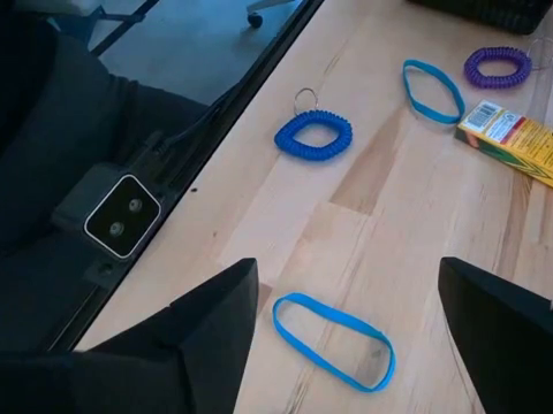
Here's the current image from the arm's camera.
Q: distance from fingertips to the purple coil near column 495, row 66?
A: about 286 mm
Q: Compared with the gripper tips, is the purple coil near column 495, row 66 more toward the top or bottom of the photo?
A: top
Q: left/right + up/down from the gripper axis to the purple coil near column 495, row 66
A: 138 mm to the right, 57 mm up
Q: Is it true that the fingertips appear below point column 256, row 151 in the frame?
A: yes
